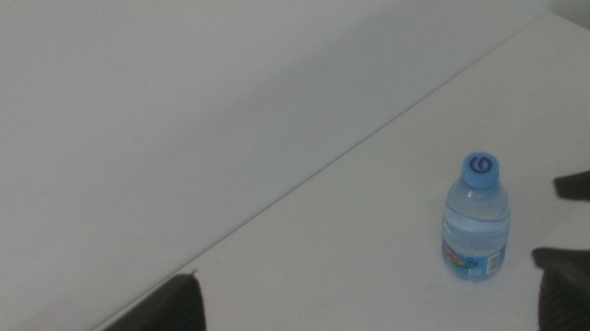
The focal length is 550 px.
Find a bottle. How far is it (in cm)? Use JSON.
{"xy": [476, 216], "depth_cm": 50.1}
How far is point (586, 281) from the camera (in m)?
0.11
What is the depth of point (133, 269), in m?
0.60
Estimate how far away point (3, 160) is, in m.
0.44
